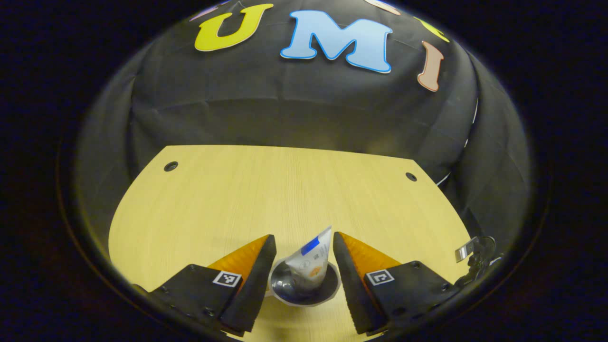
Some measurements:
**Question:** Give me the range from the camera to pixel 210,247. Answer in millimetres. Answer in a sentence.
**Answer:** The camera sees pixel 210,247 at a depth of 193 millimetres.

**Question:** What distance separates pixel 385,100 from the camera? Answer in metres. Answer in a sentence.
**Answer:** From the viewpoint of this photo, pixel 385,100 is 0.45 metres away.

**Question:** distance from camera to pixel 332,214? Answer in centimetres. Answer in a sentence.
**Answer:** In camera coordinates, pixel 332,214 has a depth of 30 centimetres.

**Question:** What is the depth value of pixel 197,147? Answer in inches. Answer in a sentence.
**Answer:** The estimated depth of pixel 197,147 from the camera is 18 inches.

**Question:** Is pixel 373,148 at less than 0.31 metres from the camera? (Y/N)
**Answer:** N

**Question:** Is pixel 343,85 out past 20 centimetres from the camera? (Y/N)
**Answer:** Y

